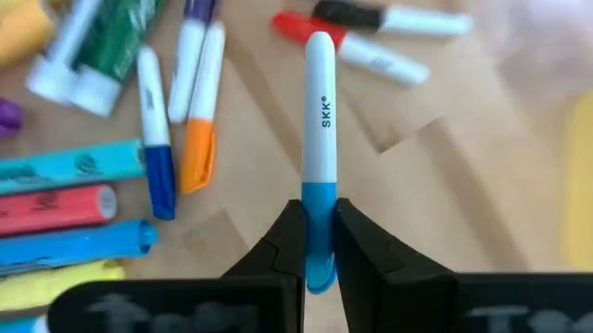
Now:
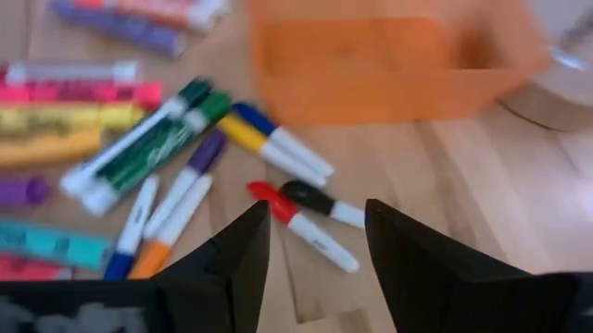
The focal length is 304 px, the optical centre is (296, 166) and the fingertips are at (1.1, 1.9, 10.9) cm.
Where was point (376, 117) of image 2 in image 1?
out of view
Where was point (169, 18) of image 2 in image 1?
out of view
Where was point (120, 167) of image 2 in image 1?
[100, 46]
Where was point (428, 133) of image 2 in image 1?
out of view
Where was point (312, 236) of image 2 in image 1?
[367, 57]
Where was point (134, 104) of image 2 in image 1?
out of view
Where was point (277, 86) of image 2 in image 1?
out of view
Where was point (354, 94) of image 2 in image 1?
out of view
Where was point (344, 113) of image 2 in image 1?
out of view
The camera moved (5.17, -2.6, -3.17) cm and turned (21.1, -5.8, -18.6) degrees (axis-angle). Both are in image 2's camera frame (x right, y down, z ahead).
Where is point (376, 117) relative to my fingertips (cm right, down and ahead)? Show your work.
Same point in image 1: out of view, so can't triangulate
Depth by eye ≈ 22.7 cm
Right of the camera = (x - centre x) × depth / focal length = (376 - 296) × 22.7 / 304 = 6.0 cm
Down from the camera = (y - centre y) × depth / focal length = (117 - 166) × 22.7 / 304 = -3.7 cm
From the fingertips = (right, down, depth) - fingertips = (6.0, -3.7, 22.7) - (1.1, 1.9, 10.9) = (4.9, -5.6, 11.8) cm
If I closed now, would that point be between the fingertips? no
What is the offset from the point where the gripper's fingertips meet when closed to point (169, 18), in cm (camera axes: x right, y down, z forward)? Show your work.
Same point in image 1: out of view, so can't triangulate
Depth by eye ≈ 25.3 cm
Right of the camera ≈ -10.7 cm
Down from the camera ≈ -12.5 cm
From the fingertips = (right, down, depth) - fingertips = (-10.7, -12.5, 25.3) - (1.1, 1.9, 10.9) = (-11.8, -14.4, 14.4) cm
If I closed now, would that point be between the fingertips? no
